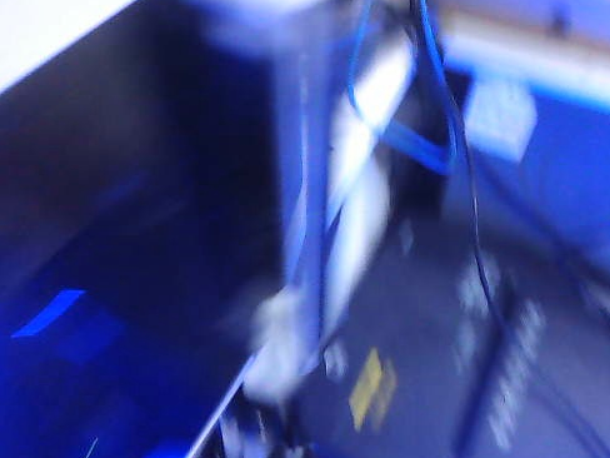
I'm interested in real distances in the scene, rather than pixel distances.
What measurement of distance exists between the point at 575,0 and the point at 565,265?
332 millimetres

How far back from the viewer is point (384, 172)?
721mm

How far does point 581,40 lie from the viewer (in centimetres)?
51.7

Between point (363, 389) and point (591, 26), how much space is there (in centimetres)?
42.0

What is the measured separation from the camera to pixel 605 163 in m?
0.565

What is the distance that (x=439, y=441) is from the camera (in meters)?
0.565

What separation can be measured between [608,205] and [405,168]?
24.0 centimetres

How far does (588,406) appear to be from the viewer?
1.909 ft

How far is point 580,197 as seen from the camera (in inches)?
24.07

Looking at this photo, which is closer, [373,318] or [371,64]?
[371,64]

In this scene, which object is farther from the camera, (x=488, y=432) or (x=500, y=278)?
(x=500, y=278)

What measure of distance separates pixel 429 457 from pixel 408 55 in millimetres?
398

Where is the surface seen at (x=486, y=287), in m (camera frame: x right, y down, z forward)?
(0.220, 0.070, 0.672)

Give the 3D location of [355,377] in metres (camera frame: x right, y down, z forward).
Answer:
(0.055, 0.160, 0.609)

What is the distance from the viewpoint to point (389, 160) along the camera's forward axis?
722mm

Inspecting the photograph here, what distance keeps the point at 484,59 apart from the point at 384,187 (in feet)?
0.753

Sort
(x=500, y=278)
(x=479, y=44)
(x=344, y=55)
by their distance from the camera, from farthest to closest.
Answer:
(x=500, y=278) → (x=479, y=44) → (x=344, y=55)

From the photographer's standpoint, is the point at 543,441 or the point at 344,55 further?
the point at 543,441

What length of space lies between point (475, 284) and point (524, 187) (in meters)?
0.130

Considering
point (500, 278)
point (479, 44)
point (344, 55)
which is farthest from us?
point (500, 278)

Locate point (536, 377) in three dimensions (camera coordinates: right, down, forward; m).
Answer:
(0.252, 0.161, 0.602)

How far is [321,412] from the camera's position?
592 millimetres

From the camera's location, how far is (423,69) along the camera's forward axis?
0.567m
